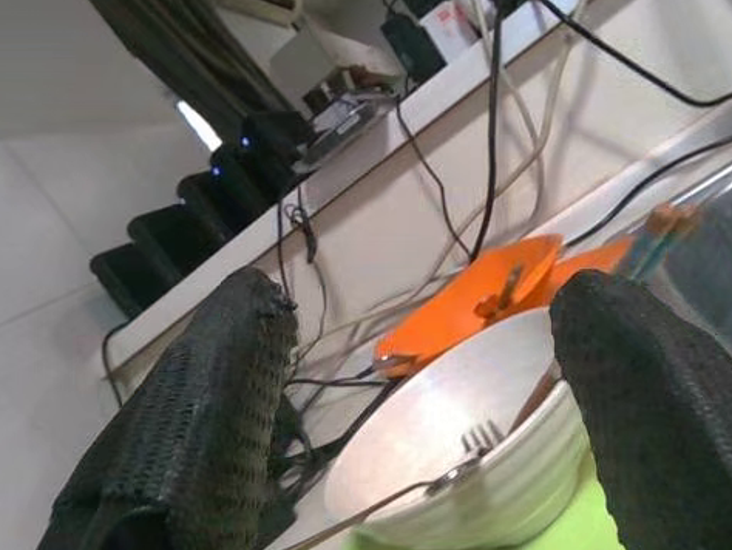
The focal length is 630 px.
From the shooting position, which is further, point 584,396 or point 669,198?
point 669,198

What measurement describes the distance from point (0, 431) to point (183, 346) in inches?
30.61

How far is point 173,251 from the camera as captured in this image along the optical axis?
84.2cm

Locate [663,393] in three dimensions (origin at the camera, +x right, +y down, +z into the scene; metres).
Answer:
(0.034, 0.014, 0.070)

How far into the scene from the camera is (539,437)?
0.254 metres

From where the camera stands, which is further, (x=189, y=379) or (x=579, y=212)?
(x=579, y=212)

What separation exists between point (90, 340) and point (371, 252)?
44.7 centimetres

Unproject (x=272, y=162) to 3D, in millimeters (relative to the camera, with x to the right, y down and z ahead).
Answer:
(-116, -138, 762)

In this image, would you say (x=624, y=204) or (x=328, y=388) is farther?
(x=328, y=388)

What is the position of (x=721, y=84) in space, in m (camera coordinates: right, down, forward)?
(0.356, -0.191, 0.604)

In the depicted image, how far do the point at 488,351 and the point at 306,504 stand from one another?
26.4cm

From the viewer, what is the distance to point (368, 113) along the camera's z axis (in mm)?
624

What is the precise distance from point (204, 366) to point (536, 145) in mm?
627

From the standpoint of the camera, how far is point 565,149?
65.7 cm

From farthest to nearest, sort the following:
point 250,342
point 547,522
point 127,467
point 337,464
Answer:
point 337,464, point 547,522, point 250,342, point 127,467

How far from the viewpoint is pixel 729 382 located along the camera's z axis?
0.069m

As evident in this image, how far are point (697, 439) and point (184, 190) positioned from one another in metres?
0.814

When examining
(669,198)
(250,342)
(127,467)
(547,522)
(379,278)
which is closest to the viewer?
(127,467)

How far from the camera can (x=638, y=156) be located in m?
0.643

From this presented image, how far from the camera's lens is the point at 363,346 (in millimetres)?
764

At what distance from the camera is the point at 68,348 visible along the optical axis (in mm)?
852

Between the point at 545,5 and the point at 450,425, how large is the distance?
40.9 centimetres

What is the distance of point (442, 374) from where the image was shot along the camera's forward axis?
387 millimetres
